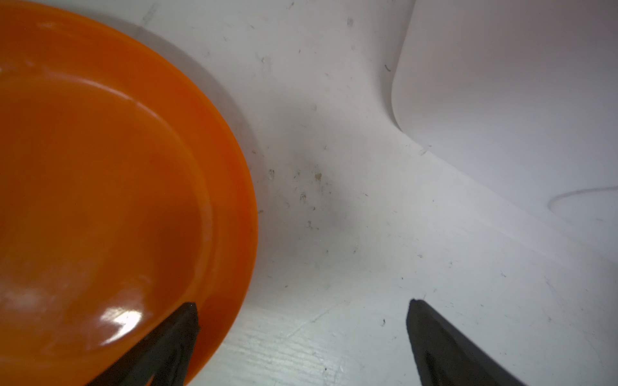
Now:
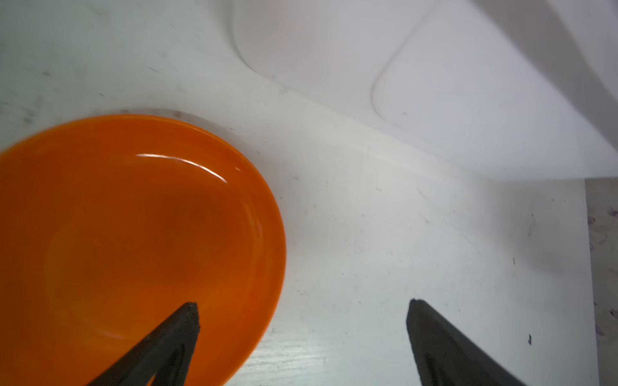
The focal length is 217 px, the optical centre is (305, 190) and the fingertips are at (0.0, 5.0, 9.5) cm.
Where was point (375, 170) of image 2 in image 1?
[504, 251]
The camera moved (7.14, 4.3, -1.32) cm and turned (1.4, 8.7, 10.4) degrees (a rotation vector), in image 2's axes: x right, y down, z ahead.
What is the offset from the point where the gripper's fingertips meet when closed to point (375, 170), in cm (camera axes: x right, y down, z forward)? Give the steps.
Same point in image 1: (504, 251)
Lens distortion: small
With the camera's turn undone = (504, 251) rotated by (-1.4, -8.7, -10.4) degrees = (458, 219)
Disparity in x = 458 − 375 = 83 px
Pixels from centre = 458 − 305 = 153 px
Depth = (focal length × move right − pixels from centre × move ahead) ÷ disparity = (217 × 7.14 − 153 × (-1.32)) ÷ 83 = (1549.38 − (-201.96)) ÷ 83 = 1751.34 ÷ 83 = 21.1 cm
Right of the camera = (x − centre x) × depth ÷ focal length = (375 − 305) × 21.1 ÷ 217 = 6.8 cm
Down from the camera = (y − centre y) × depth ÷ focal length = (170 − 190) × 21.1 ÷ 217 = -1.9 cm
From the fingertips = (right, down, depth) − fingertips = (6.8, -1.9, 21.1) − (0.0, 5.0, 9.5) = (6.8, -6.9, 11.6) cm
Between the fingers? no
